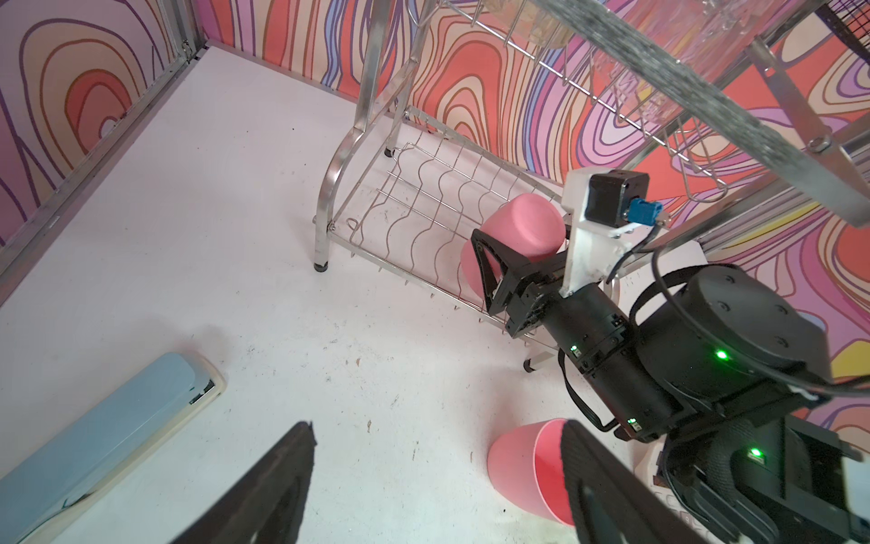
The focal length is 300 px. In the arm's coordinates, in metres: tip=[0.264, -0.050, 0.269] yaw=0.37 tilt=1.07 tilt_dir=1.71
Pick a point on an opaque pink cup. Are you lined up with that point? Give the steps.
Opaque pink cup: pixel (527, 225)
Going straight down, the gripper lands at: (333, 462)
Offset right in the picture ≈ 0.121 m
Offset up in the picture ≈ 0.170 m
Picture right, in the arm's axes = (cos(yaw), sin(yaw)) = (cos(0.37), sin(0.37)) = (0.932, 0.362)
Picture up, in the arm's axes = (-sin(yaw), cos(yaw)) = (-0.362, 0.932)
Move = offset right × picture right + offset up × picture up = 0.121 × (0.932, 0.362) + 0.170 × (-0.362, 0.932) = (0.051, 0.202) m
Goal = tip + move = (0.264, -0.050) + (0.051, 0.202) = (0.315, 0.152) m
Distance to move = √(0.051² + 0.202²) = 0.208 m
Lined up (within 0.02 m)? 0.208 ≥ 0.02, so no
